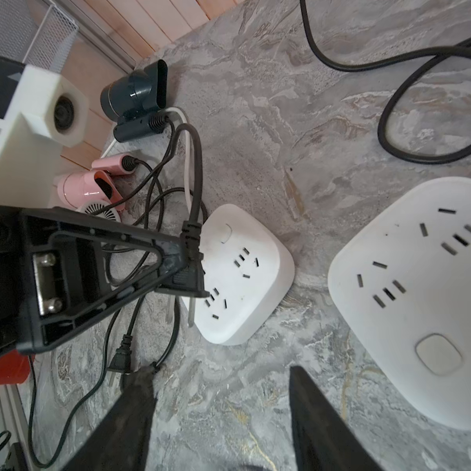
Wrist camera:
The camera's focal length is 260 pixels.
Operator: If you stood opposite the camera facing the lens, which side is the black plug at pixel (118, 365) on, left or right?
Robot: Right
Operator: If the image were flipped vertically, which would be further left, the black plug or the white square power strip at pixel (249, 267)?
Robot: The black plug
Operator: Reading the photo row by row from the top, which of the black plug or the white square power strip would you reach first?
Robot: The white square power strip
